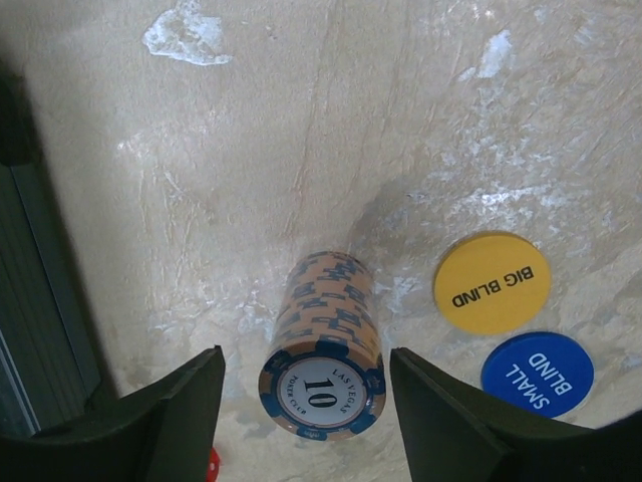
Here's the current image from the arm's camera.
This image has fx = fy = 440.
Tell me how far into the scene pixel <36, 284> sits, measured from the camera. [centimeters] From the viewpoint of this photo, pixel <36, 284> is 17.7cm away.
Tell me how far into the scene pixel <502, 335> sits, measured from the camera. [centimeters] From the viewpoint of this photo, pixel <502, 335> is 19.9cm away.
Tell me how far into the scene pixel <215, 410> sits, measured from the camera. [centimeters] From the viewpoint of this photo, pixel <215, 410> is 12.3cm away.
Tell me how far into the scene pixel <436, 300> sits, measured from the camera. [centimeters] From the viewpoint of this photo, pixel <436, 300> is 19.1cm away.
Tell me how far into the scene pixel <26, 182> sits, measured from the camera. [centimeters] From the viewpoint of this photo, pixel <26, 182> is 17.2cm away.
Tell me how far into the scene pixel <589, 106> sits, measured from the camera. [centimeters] From the viewpoint of this photo, pixel <589, 106> is 15.9cm away.
